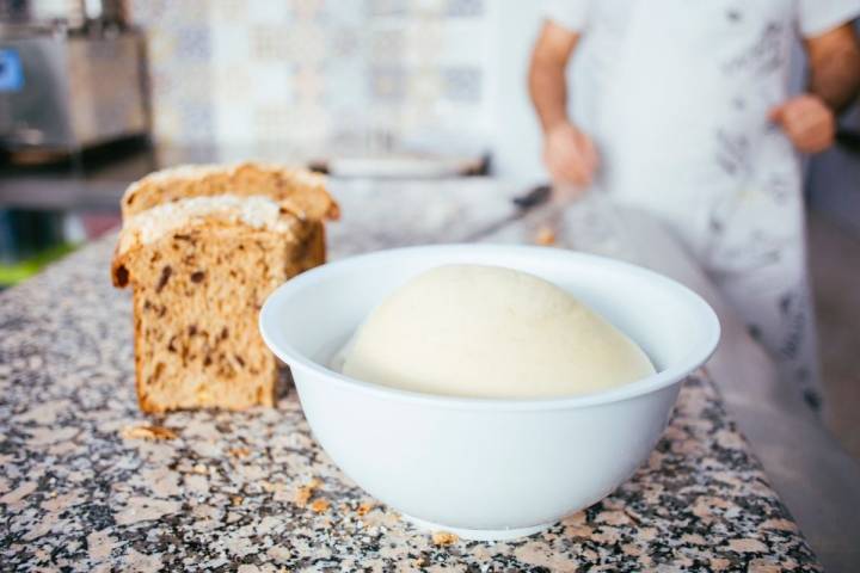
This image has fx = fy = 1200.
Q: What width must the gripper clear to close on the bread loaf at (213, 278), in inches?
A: It's about 4.3 inches across.
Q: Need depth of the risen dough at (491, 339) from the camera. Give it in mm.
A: The depth is 680 millimetres.
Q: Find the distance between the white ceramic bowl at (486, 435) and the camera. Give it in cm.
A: 61.7 centimetres or so.
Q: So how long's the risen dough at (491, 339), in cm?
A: About 16.6 centimetres, I think.
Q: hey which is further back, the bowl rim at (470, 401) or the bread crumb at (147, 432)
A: The bread crumb is farther.
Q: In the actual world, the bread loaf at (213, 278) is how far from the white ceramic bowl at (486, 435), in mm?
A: Close to 296 millimetres.
